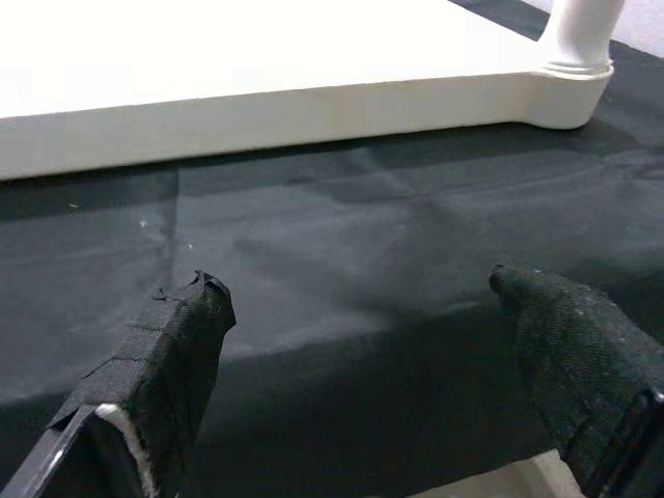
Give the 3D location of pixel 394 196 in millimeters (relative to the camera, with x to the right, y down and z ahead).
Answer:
(36, -31, 254)

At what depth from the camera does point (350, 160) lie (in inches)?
11.10

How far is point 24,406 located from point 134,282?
0.208 ft

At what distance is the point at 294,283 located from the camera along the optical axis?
0.658 ft

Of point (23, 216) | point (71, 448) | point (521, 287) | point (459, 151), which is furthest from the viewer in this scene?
point (459, 151)

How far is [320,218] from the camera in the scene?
237mm

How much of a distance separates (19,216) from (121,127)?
0.074 metres

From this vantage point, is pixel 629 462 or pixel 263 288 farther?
pixel 263 288

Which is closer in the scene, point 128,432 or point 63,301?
point 128,432

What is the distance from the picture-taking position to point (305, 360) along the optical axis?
174 millimetres

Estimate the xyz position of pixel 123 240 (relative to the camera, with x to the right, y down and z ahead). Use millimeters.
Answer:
(-110, -4, 220)

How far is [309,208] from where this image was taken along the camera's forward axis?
24.4 centimetres

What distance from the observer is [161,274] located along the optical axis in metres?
0.204

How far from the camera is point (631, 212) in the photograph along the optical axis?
24.9cm

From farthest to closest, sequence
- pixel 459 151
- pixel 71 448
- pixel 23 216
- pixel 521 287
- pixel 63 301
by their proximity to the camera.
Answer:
pixel 459 151 → pixel 23 216 → pixel 63 301 → pixel 521 287 → pixel 71 448

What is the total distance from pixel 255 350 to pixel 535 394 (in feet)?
0.378

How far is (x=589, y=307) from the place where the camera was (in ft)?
0.248

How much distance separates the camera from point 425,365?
0.620 ft

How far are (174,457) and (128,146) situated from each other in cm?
23.1

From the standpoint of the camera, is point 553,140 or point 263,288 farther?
point 553,140

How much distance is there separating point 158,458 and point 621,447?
73mm

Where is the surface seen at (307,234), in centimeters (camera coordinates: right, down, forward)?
(-1.5, -0.7, 22.6)

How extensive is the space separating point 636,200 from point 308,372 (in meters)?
0.228
